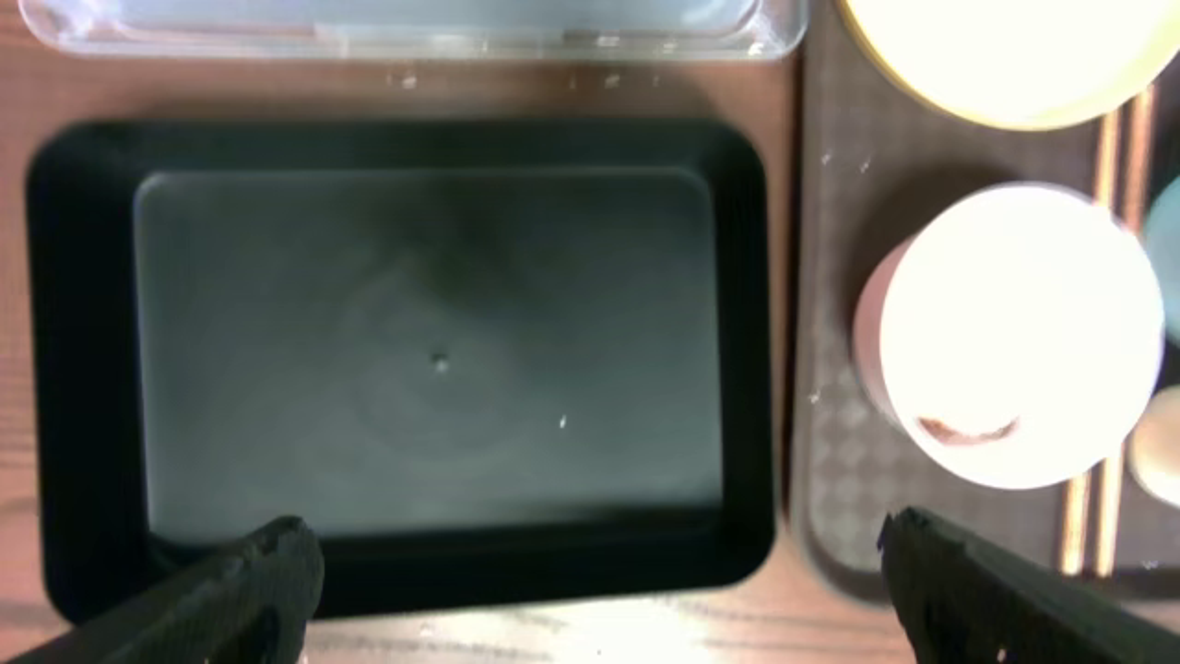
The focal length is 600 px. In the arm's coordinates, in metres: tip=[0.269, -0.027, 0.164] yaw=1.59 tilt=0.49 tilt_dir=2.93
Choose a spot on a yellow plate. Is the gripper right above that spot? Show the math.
Yellow plate: pixel (1026, 65)
Spot straight below the gripper: (546, 415)
Gap right in the image ≈ 0.227 m
Gap up in the image ≈ 0.167 m
Image right, in the arm's axes = (cos(yaw), sin(yaw)) = (cos(1.59), sin(1.59)) = (-0.019, 1.000)
Image up, in the arm's axes = (-sin(yaw), cos(yaw)) = (-1.000, -0.019)
Move = gap right × image right + gap up × image up = 0.227 × (-0.019, 1.000) + 0.167 × (-1.000, -0.019) = (-0.171, 0.224) m
New position = tip + move = (0.269, -0.027) + (-0.171, 0.224) = (0.098, 0.197) m
Length of the move = √((-0.171)² + 0.224²) = 0.282 m
Lined up (within 0.02 m)? 0.282 ≥ 0.02, so no
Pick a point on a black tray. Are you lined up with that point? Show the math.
Black tray: pixel (402, 331)
Spot straight below the gripper: (546, 415)
Gap right in the image ≈ -0.062 m
Gap up in the image ≈ 0.037 m
Image right, in the arm's axes = (cos(yaw), sin(yaw)) = (cos(1.59), sin(1.59)) = (-0.019, 1.000)
Image up, in the arm's axes = (-sin(yaw), cos(yaw)) = (-1.000, -0.019)
Move = gap right × image right + gap up × image up = -0.062 × (-0.019, 1.000) + 0.037 × (-1.000, -0.019) = (-0.036, -0.063) m
New position = tip + move = (0.269, -0.027) + (-0.036, -0.063) = (0.233, -0.090) m
Length of the move = √((-0.036)² + (-0.063)²) = 0.073 m
Lined up (within 0.02 m)? 0.073 ≥ 0.02, so no
